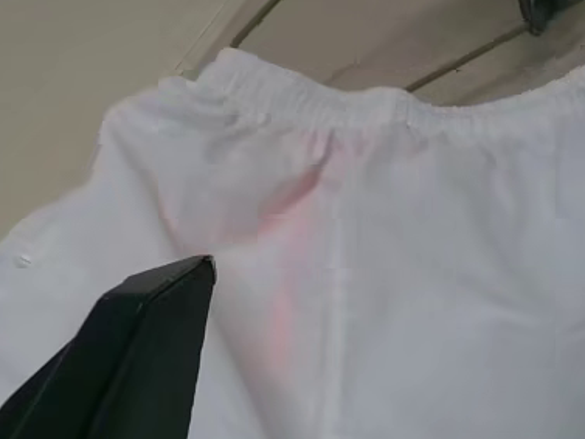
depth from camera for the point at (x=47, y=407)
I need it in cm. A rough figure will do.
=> 7 cm.
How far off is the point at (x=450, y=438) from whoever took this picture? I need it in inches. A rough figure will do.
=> 8 in.
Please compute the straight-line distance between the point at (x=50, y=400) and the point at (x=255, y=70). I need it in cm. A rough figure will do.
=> 30 cm.
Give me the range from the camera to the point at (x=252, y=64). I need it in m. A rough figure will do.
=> 0.35 m.
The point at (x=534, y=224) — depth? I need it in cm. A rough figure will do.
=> 26 cm.
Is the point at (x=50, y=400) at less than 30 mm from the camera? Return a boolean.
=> False
